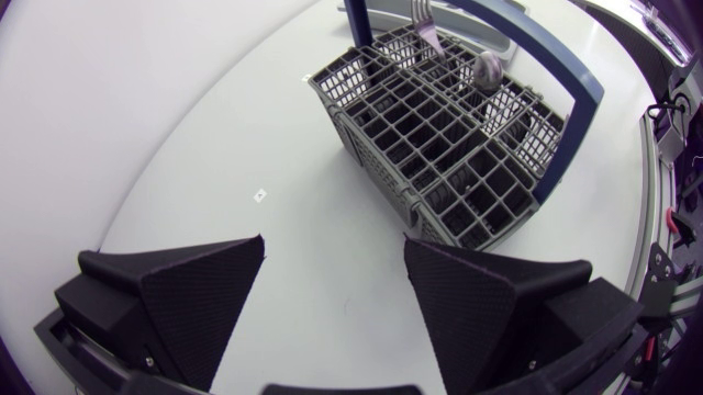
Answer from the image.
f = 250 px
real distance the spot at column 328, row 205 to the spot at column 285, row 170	9 centimeters.
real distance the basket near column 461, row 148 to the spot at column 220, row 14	61 centimeters.
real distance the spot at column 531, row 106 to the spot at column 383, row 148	13 centimeters.
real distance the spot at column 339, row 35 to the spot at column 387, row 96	37 centimeters.
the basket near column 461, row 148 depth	16 centimeters.
